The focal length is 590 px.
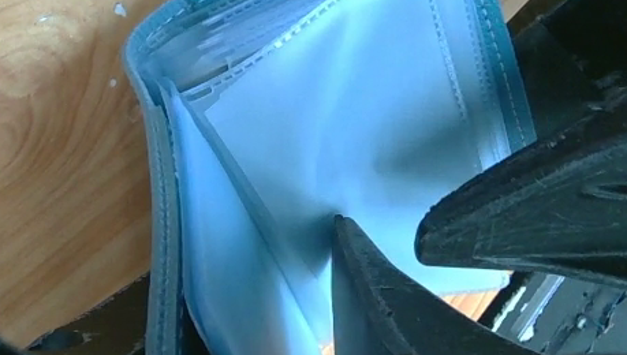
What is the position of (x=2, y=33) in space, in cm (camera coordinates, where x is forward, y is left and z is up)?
(11.5, 6.3, 2.9)

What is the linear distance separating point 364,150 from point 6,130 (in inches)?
3.00

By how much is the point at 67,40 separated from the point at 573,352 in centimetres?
25.8

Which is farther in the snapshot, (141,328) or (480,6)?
(480,6)

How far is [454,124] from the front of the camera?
0.448 feet

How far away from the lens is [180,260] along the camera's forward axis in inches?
3.61

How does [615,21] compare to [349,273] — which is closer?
[349,273]

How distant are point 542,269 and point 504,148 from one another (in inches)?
1.18

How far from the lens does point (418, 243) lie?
0.422 feet

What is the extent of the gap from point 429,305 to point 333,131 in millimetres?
48

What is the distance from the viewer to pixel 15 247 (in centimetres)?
12.2

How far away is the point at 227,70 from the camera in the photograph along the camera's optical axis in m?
0.112

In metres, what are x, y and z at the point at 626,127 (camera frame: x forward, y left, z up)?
(0.109, -0.057, 0.009)

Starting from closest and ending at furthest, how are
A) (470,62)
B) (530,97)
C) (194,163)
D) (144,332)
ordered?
(144,332) → (194,163) → (470,62) → (530,97)

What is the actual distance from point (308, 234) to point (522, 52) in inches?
2.63

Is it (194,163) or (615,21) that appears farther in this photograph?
(615,21)

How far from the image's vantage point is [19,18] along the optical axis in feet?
0.381

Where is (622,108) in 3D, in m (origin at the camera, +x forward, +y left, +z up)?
(0.112, -0.057, 0.013)

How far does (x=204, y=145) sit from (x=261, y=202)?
0.068 feet

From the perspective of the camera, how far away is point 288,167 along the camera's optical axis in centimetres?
12.6

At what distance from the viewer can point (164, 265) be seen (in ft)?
0.299

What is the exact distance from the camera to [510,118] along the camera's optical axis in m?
0.139

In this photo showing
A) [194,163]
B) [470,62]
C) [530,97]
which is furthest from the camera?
[530,97]
